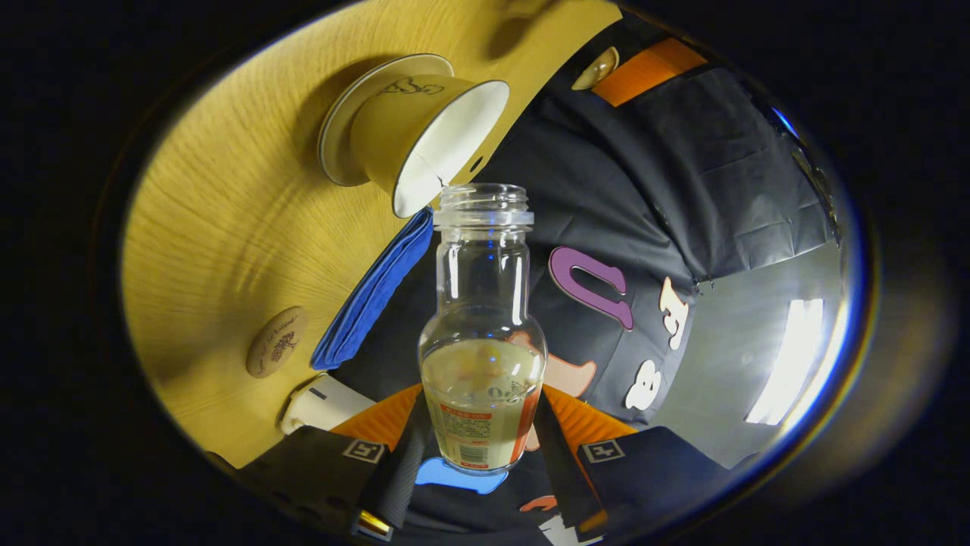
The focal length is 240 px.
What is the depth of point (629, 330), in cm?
70.3
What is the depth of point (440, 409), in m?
0.090
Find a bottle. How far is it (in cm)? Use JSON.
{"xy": [483, 353], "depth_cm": 8.8}
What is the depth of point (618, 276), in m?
0.791
